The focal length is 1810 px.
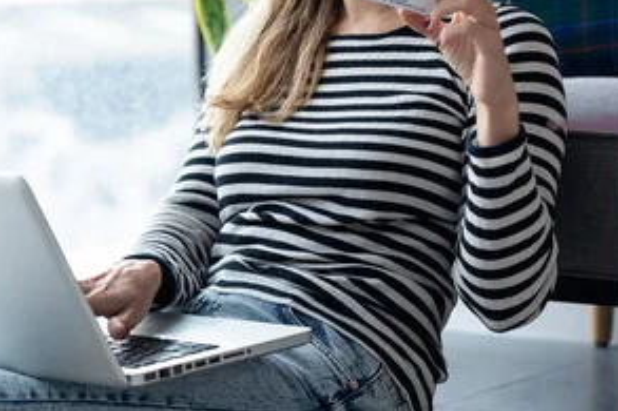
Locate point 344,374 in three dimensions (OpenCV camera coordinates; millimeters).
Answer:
(34, 161, 1738)

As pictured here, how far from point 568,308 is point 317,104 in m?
1.26

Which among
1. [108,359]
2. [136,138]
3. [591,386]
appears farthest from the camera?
[136,138]

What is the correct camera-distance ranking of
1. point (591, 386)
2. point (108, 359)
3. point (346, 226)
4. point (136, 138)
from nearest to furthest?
point (108, 359) < point (346, 226) < point (591, 386) < point (136, 138)

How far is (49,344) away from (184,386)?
14cm

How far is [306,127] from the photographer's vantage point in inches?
73.4

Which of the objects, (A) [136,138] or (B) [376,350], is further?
(A) [136,138]

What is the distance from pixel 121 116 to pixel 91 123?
9cm

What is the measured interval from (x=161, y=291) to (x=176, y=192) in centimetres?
19

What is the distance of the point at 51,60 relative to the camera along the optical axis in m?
3.06

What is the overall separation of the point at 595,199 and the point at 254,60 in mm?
421

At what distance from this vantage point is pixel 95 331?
1.52 meters

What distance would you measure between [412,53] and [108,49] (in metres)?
1.44

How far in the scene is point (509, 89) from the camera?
5.36 ft

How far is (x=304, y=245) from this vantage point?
182 centimetres

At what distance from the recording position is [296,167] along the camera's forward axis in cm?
184

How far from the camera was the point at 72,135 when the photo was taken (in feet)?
10.2

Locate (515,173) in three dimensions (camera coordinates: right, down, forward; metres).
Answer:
(0.19, -0.03, 1.66)

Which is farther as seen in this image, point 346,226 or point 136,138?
point 136,138

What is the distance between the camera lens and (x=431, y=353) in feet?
6.06

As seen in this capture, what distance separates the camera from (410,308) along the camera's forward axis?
1.81 m

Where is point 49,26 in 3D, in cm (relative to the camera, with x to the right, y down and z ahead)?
(-44, -30, 306)
